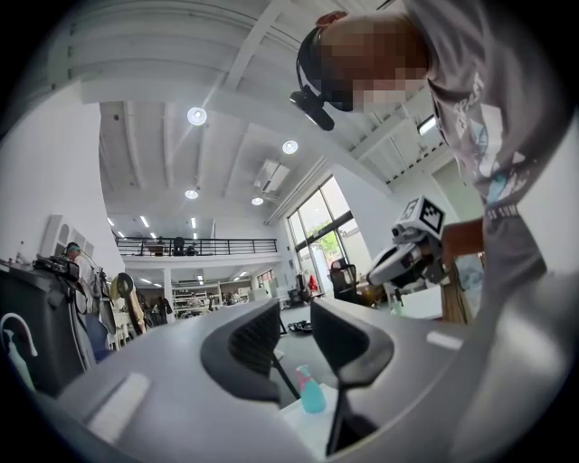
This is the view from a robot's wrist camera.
### distance camera the spot at column 209, row 229
Answer in m. Number only.
7.87

### Work out how far the spot at column 209, row 229 is from the spot at column 277, row 158. Answer in m. Number only.
6.05

### Tell me which of the spot at column 226, row 257 and the spot at column 196, row 232 is more distant from the lens.
spot at column 196, row 232

### I want to know how far the spot at column 280, row 137 is from the camera. Answer in m. Number only.
4.45

### How far is the spot at column 250, row 172 from the spot at column 196, row 232, in m? Number only.
5.68

### Which is the more faraway one, the spot at column 250, row 172 or the spot at column 332, row 140?
spot at column 250, row 172

### The spot at column 277, row 158 is how far from the camera, in m? Number only.
5.27

### Straight-line distance, the spot at column 280, row 137 to the spot at column 226, row 257, in m? Number only.
5.42

